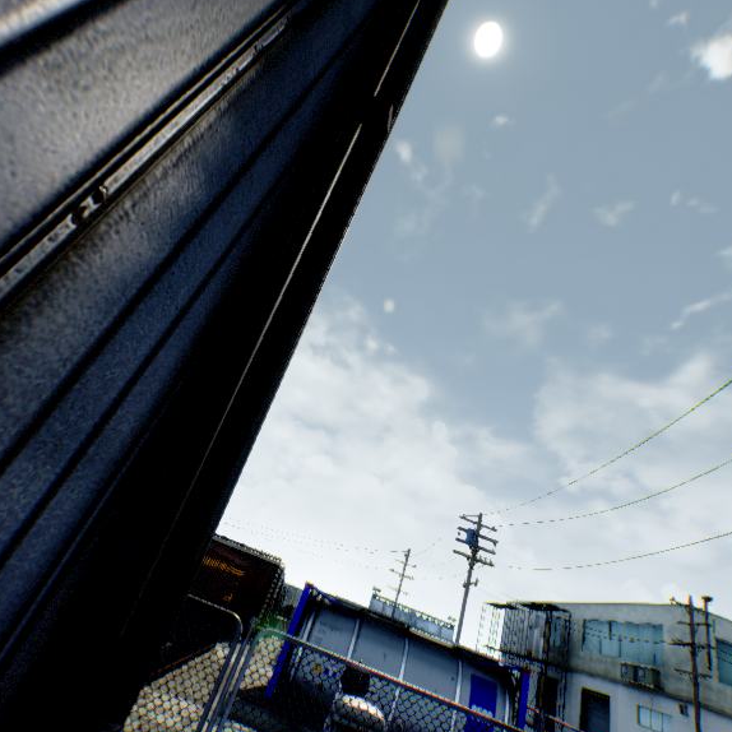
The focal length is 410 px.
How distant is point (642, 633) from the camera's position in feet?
91.8

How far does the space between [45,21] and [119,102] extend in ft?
1.01

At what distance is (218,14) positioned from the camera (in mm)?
1755

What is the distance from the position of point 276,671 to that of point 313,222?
11984mm

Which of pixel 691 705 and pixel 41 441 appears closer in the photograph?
pixel 41 441

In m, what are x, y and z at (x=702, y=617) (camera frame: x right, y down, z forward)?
(20.87, 15.70, 25.09)

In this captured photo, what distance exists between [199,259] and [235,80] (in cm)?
88

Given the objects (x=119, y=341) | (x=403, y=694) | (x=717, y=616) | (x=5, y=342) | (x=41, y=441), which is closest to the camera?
(x=5, y=342)

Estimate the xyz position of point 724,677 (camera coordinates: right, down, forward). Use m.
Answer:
(21.22, 18.49, 23.80)

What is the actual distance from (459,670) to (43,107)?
1435 cm

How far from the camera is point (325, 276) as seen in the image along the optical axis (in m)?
3.61

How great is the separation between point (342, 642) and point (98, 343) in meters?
12.4

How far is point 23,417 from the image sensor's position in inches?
57.6

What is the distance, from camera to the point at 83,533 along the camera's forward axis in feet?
6.74

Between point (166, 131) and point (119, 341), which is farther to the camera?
point (119, 341)

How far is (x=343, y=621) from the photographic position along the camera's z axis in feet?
38.2

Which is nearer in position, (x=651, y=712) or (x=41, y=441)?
(x=41, y=441)

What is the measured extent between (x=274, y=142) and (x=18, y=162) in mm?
1755

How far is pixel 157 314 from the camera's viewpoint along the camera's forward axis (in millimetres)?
2042

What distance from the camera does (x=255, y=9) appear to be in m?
1.99

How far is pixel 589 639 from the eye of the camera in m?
32.7

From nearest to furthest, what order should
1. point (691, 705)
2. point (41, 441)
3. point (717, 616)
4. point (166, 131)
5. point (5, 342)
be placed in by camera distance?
1. point (5, 342)
2. point (41, 441)
3. point (166, 131)
4. point (691, 705)
5. point (717, 616)

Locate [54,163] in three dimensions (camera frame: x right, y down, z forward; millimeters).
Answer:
(-960, -619, 1266)
